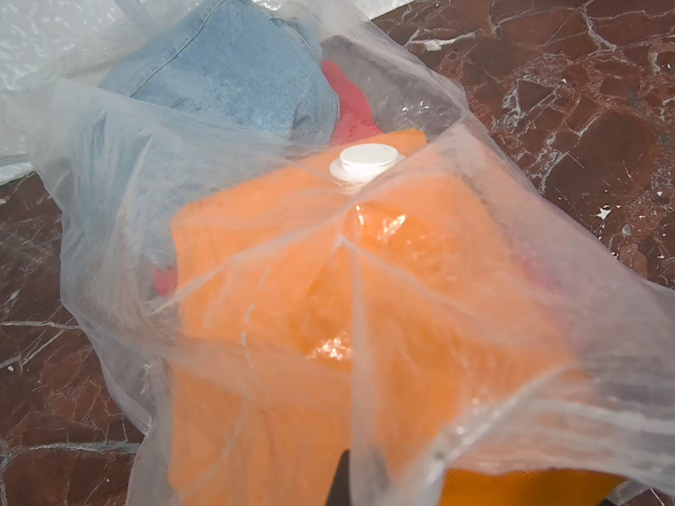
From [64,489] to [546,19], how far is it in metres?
0.691

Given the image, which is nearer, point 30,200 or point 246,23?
point 246,23

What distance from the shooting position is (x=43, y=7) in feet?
1.470

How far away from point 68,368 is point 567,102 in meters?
0.581

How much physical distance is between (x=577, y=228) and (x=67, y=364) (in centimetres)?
49.6

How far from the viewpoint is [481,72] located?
0.425 m

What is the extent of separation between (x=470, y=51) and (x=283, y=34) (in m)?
0.241

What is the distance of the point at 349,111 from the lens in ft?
1.200

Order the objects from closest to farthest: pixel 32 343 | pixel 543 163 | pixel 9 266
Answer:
1. pixel 543 163
2. pixel 32 343
3. pixel 9 266

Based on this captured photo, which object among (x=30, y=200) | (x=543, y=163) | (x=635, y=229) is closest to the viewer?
(x=635, y=229)

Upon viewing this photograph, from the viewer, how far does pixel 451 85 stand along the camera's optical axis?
0.426 m

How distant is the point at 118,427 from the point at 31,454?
8.8 cm

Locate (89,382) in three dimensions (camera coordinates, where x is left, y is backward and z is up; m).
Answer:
(0.241, -0.363, -0.120)

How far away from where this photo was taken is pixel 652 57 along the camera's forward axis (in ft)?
1.230

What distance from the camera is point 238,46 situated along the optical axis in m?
0.351

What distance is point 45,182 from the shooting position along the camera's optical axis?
528 millimetres

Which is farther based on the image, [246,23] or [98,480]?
[246,23]

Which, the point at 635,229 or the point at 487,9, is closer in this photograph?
the point at 635,229

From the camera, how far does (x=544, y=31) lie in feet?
1.414

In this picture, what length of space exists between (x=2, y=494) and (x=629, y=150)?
2.141ft

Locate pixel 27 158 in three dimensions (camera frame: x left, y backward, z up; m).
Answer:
(0.459, -0.568, 0.130)

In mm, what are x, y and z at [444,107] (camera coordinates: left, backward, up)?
(-124, -409, 155)

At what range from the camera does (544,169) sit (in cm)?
34.5
